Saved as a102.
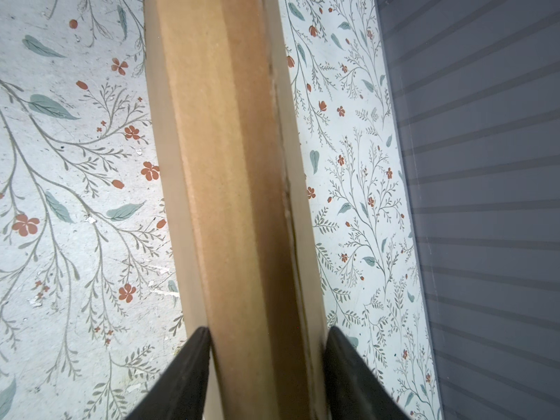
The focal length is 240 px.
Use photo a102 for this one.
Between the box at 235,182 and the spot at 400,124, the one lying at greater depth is the spot at 400,124.
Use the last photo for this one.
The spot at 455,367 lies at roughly 0.497 m from the camera.
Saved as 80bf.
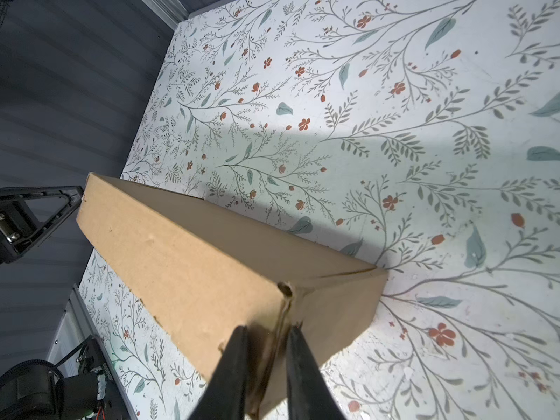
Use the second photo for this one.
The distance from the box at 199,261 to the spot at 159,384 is 0.344 m.
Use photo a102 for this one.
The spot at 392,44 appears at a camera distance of 0.482 m.
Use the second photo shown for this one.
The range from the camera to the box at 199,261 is 0.119 m.
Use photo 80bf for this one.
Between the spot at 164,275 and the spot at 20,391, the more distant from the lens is the spot at 20,391.
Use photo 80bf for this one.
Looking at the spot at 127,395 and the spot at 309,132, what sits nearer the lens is the spot at 309,132.
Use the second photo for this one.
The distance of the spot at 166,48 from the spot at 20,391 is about 0.734 m.
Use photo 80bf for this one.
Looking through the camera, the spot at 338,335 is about 0.147 m away.
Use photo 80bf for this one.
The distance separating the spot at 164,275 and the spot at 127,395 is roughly 0.398 m.
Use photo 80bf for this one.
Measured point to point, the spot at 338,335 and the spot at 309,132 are 0.223 m apart.
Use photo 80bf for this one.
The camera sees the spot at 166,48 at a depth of 0.630 m.
